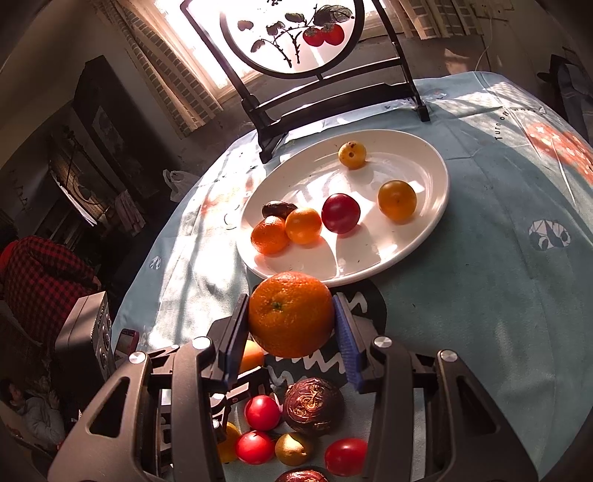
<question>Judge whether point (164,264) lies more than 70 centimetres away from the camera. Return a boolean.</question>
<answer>False</answer>
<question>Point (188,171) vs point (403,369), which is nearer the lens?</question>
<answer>Point (403,369) is nearer.</answer>
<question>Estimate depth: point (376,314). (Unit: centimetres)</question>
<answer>I'd estimate 16.6 centimetres.</answer>
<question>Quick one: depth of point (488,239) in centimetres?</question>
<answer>Maybe 14.5 centimetres.</answer>
